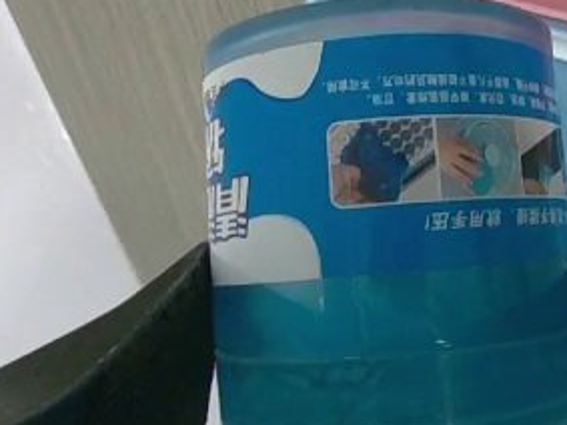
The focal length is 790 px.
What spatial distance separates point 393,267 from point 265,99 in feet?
0.102

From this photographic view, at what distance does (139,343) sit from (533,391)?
0.170 feet

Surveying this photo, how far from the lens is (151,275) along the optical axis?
68.6 centimetres

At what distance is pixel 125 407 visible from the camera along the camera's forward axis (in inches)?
3.43

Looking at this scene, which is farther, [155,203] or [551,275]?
[155,203]

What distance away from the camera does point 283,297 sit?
11.1 centimetres

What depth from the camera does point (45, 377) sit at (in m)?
0.088

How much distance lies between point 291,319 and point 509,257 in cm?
3.1

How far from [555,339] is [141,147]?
0.441 m

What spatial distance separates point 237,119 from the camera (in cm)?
12.0

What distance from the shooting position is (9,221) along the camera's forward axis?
55.0 cm

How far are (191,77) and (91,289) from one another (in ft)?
0.886

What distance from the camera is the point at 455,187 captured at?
0.106 meters

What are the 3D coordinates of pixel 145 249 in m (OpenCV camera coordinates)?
(-0.106, 0.028, 0.652)

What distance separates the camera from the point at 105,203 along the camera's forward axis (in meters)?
0.621

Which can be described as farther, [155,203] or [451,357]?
[155,203]

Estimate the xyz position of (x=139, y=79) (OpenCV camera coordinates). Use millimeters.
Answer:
(-80, -76, 464)

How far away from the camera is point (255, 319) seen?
0.114m

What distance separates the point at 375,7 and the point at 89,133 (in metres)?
0.458

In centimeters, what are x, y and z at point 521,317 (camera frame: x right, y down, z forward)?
(3.3, 1.5, 10.6)

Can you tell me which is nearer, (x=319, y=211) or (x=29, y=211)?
(x=319, y=211)
